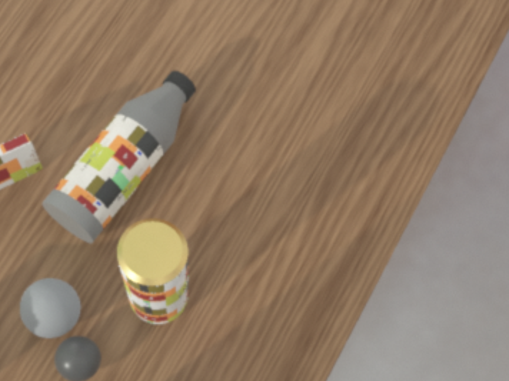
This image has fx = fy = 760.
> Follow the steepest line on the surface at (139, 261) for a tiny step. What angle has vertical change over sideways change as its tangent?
Approx. 0°.
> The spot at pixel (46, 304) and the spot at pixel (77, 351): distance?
Approx. 4.7 centimeters.
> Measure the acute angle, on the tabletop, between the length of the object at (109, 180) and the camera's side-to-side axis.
Approx. 56°.
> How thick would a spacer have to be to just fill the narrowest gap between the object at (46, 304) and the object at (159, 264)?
Approx. 4.2 centimeters.
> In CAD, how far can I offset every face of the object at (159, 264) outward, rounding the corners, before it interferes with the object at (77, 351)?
Approx. 4.5 centimeters.
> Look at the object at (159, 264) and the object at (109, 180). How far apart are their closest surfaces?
Approx. 4.7 centimeters.
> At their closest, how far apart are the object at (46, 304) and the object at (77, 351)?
Approx. 0.5 centimeters.
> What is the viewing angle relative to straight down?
Approx. 24°.
